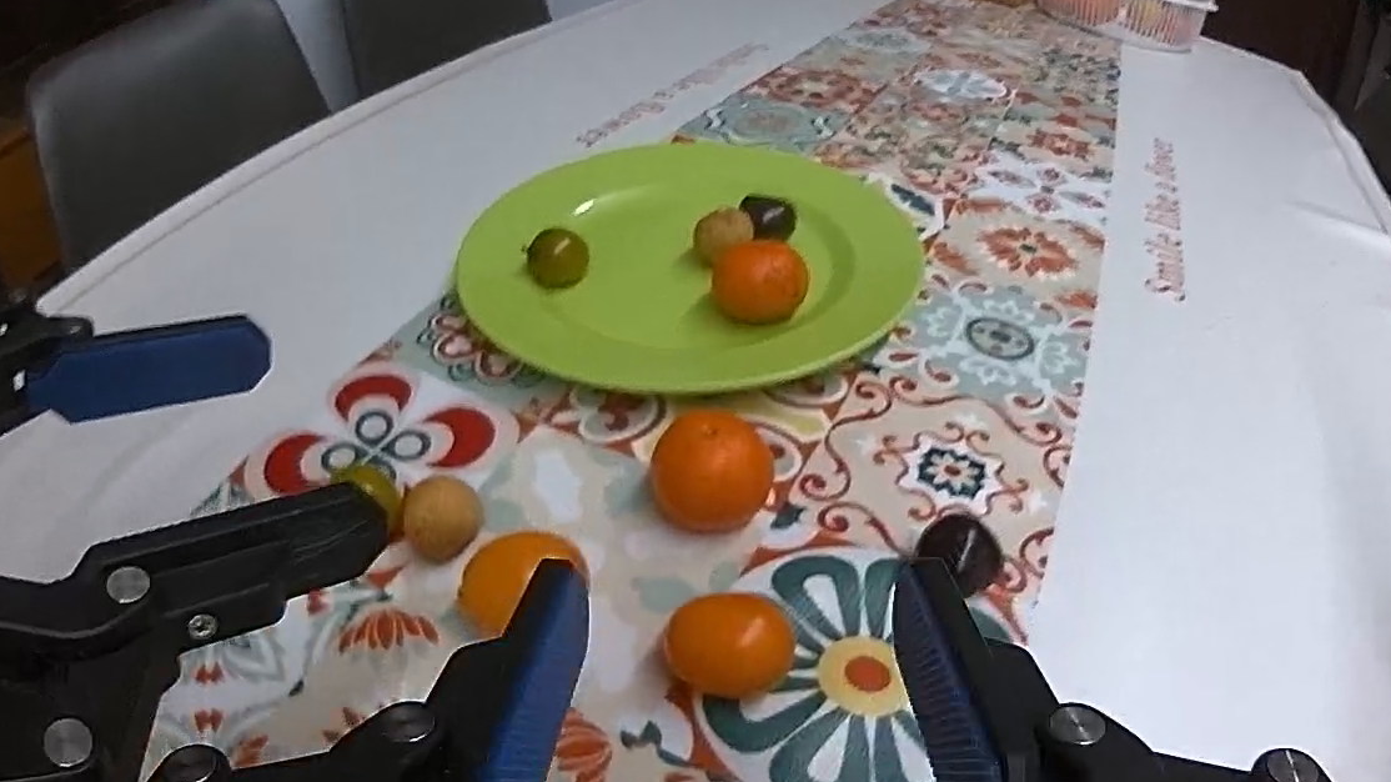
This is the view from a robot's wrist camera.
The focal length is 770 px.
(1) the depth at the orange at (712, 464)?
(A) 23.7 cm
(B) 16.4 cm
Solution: A
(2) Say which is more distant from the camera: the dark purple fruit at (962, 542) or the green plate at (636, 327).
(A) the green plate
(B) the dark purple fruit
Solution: A
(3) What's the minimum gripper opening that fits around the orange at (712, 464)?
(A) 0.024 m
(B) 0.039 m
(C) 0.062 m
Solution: B
